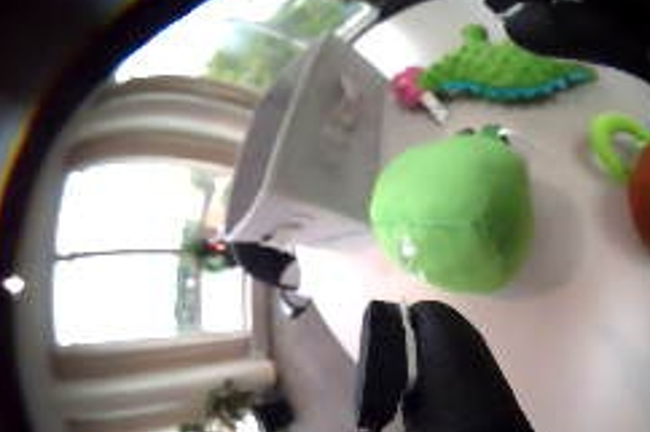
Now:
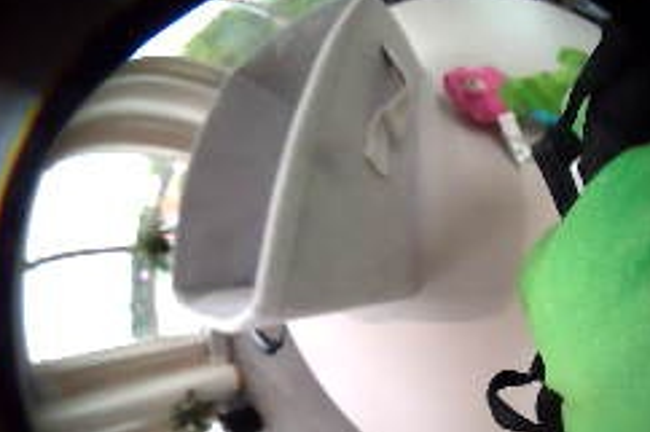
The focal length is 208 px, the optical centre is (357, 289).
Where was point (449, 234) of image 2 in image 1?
hidden
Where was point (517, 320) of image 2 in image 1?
hidden
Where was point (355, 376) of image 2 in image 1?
[340, 301]
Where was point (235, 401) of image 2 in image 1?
[270, 394]
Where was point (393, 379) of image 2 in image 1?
[363, 296]
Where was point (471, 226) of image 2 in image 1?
hidden
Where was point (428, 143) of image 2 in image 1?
[385, 127]
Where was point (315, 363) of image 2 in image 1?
[316, 300]
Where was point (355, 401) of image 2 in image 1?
[339, 324]
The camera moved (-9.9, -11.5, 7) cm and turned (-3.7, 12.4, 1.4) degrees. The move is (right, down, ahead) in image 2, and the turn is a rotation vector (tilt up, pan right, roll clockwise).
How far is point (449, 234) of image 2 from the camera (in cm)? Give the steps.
Same point in image 1: hidden, so can't triangulate
Estimated depth ≈ 19.2 cm
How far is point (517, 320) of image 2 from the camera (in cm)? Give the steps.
Same point in image 1: hidden, so can't triangulate
Estimated depth ≈ 16.0 cm
